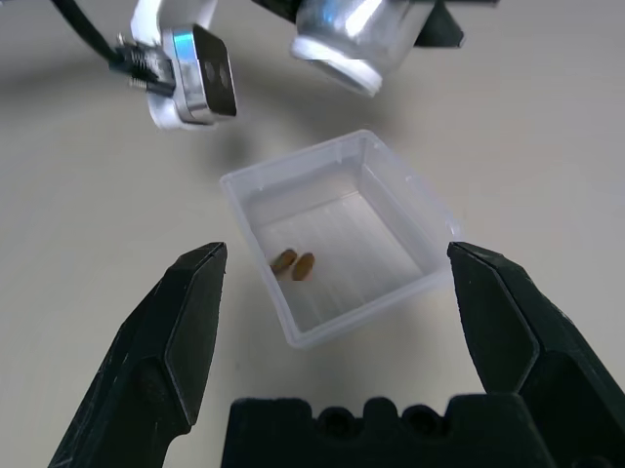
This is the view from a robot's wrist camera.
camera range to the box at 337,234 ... 253 mm.
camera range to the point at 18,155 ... 331 mm.
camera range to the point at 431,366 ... 196 mm.
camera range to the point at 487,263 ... 102 mm.
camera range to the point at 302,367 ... 199 mm.
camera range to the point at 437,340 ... 205 mm.
